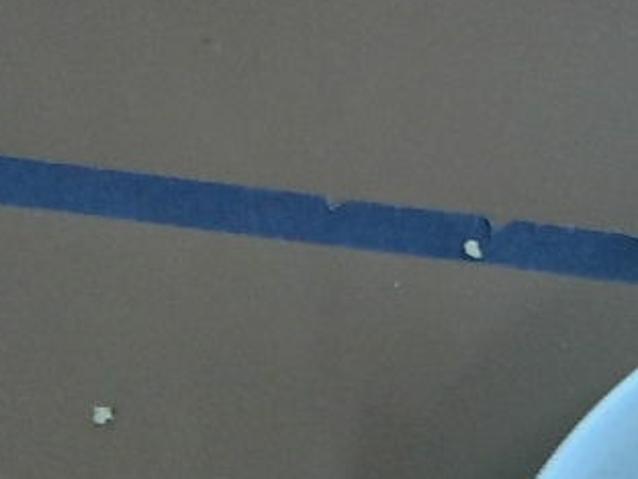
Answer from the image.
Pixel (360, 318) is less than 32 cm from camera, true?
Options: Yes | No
Yes
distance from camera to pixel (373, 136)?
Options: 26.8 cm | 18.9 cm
18.9 cm
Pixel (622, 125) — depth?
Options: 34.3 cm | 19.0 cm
19.0 cm
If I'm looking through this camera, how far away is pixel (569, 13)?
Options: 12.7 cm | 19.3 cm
19.3 cm
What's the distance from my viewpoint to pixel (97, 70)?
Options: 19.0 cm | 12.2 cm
19.0 cm
